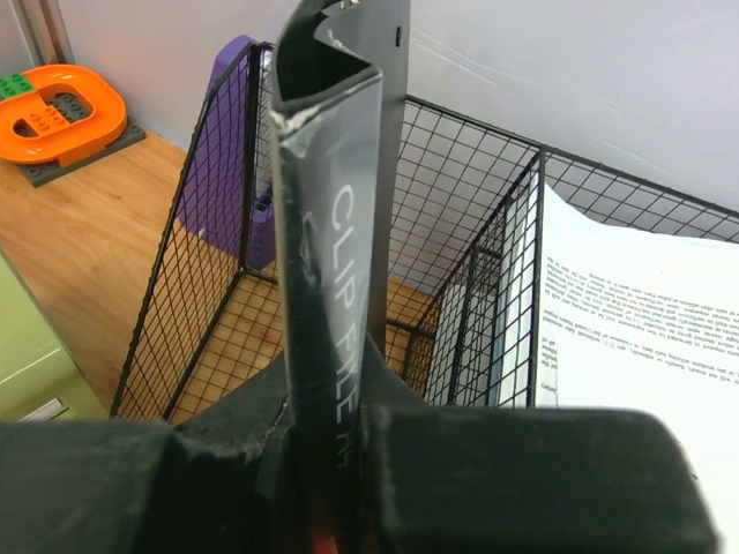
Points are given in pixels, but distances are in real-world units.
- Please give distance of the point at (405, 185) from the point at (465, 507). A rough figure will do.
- 42 cm
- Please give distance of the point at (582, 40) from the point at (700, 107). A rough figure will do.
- 8 cm
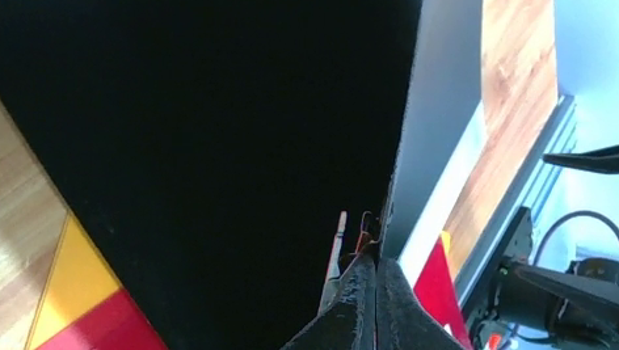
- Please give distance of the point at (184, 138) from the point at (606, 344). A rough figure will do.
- 42 cm
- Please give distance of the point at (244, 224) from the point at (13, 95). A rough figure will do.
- 11 cm
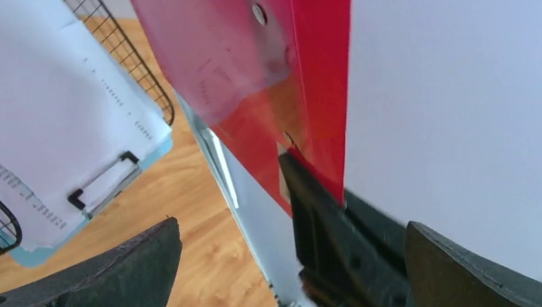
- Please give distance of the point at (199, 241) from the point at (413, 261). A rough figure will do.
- 68 cm
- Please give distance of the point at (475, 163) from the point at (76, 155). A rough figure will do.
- 61 cm
